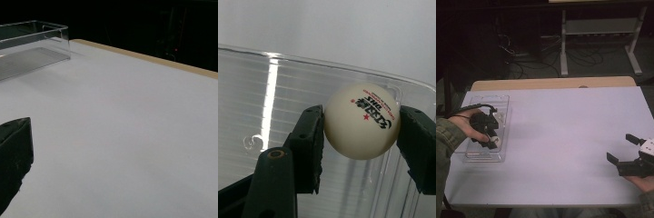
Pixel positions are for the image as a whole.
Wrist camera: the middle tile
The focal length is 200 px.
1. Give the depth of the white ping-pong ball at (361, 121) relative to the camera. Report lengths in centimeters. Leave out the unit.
8.0
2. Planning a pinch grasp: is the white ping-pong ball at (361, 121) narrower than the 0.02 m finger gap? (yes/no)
No
